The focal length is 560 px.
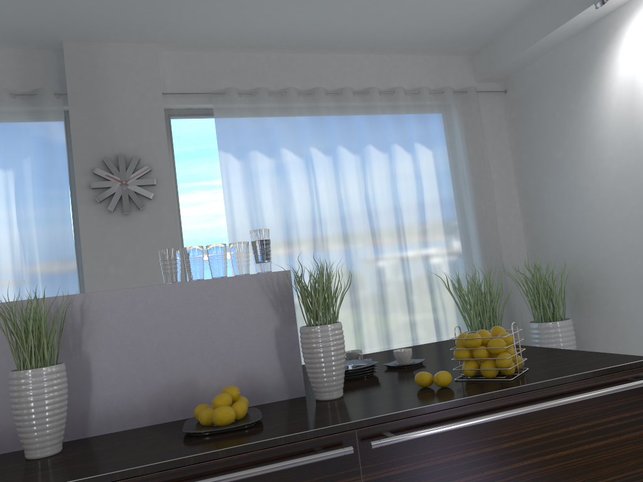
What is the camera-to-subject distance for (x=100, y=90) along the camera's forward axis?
464 cm

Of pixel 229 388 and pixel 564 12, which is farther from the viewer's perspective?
pixel 564 12

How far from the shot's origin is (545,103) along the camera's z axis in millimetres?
5483

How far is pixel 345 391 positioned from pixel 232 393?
45 centimetres

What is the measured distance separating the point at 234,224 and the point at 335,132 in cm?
134

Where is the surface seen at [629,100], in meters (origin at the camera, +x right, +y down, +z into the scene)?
(2.53, -1.16, 4.58)

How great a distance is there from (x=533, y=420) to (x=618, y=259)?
12.2 feet

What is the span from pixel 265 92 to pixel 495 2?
217 centimetres

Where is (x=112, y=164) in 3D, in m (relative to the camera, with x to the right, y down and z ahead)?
(-1.71, -0.63, 4.55)

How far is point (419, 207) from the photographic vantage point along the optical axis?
18.0ft

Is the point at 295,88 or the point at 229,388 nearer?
the point at 229,388

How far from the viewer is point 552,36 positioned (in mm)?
5010

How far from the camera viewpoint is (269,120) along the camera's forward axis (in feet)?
16.8

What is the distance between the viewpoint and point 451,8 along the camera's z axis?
4.87m

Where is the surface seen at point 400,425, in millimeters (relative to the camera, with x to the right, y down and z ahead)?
(221, 513, 1550)

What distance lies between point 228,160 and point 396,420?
3.81 metres

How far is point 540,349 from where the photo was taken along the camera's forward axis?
2315 millimetres

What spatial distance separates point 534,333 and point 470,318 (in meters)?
0.63

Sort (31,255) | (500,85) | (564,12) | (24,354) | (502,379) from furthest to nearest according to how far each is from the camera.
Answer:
(500,85) → (564,12) → (31,255) → (502,379) → (24,354)

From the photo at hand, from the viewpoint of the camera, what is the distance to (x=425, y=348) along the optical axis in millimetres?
2810

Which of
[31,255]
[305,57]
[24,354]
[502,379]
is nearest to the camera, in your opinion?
[24,354]

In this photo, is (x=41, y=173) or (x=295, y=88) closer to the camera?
(x=41, y=173)

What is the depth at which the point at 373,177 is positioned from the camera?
544 centimetres
